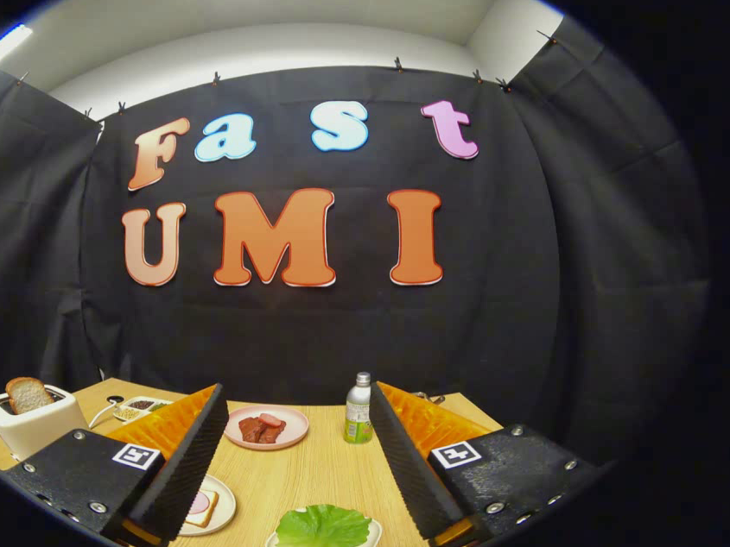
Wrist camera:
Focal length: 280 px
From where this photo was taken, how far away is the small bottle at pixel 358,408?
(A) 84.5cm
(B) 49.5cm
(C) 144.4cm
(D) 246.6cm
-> B
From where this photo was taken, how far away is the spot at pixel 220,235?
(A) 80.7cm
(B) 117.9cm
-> A
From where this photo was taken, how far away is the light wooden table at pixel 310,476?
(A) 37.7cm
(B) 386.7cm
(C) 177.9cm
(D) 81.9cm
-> A
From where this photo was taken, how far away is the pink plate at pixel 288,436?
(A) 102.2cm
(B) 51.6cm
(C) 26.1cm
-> B
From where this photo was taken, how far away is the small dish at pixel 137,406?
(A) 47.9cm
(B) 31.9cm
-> A
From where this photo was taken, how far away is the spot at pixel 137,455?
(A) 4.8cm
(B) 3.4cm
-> A
